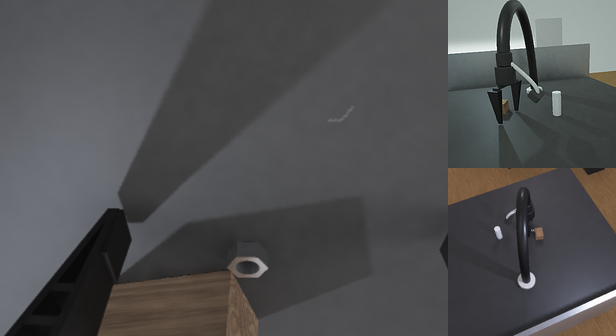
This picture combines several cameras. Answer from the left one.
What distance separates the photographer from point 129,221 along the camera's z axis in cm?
13.7

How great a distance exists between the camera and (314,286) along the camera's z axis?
157 mm

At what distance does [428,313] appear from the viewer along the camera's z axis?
165 millimetres

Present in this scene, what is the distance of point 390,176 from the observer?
0.368ft

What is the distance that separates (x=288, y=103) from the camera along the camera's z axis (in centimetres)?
9.7

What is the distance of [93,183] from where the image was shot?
0.124 m

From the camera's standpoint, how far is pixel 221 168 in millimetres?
115

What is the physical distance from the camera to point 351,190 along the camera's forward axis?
117 millimetres

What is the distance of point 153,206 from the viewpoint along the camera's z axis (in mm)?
130
